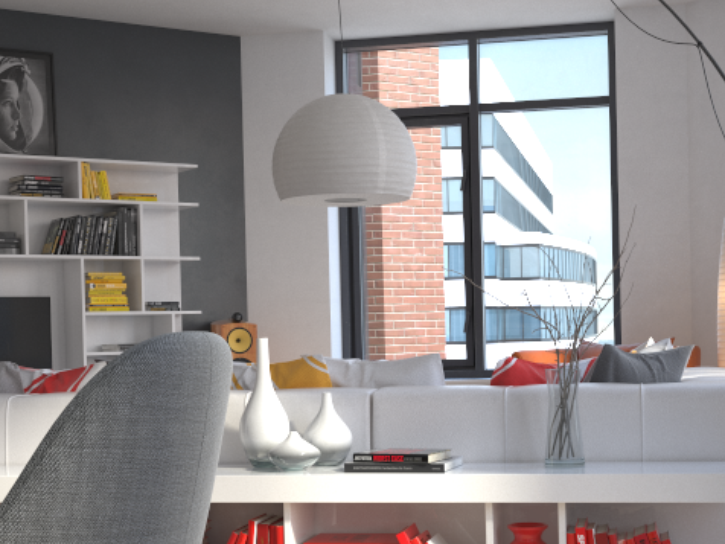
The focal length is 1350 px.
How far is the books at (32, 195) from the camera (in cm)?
834.9
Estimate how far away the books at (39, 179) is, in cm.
835.5
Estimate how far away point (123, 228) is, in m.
8.600
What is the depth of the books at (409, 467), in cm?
401.2
